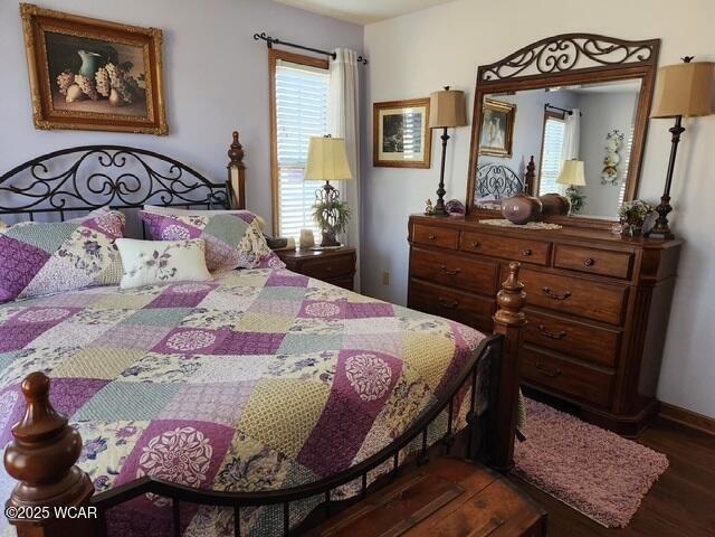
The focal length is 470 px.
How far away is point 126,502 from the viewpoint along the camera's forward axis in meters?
0.99

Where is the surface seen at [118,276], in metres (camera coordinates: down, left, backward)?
(0.04, 1.16, -2.28)

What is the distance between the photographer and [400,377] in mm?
1466

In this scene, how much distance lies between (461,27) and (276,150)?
1.59 metres

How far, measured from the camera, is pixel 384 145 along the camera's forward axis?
13.0ft

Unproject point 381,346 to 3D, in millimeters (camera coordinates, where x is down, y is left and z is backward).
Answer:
(259, -80, -1563)

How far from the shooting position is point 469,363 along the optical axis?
1.60 meters

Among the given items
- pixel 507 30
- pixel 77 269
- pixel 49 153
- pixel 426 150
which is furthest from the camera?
pixel 426 150

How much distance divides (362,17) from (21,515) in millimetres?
3855

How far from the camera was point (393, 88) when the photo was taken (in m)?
3.83

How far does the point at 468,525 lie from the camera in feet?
3.84

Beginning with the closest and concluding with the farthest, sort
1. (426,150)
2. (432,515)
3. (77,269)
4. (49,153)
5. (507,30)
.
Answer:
(432,515)
(77,269)
(49,153)
(507,30)
(426,150)

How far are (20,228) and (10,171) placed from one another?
1.77 ft

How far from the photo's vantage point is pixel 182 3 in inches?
116

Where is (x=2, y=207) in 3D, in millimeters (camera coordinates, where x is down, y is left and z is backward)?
(-325, 1893, -2504)

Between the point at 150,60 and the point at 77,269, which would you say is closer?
the point at 77,269

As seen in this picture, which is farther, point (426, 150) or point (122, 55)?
point (426, 150)

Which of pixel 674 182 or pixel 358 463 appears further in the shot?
pixel 674 182

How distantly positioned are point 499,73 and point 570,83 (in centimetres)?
50

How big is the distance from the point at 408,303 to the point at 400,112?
5.10 feet

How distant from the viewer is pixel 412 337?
1.65 metres

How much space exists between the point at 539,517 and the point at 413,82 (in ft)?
10.6

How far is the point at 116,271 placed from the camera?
2277 mm
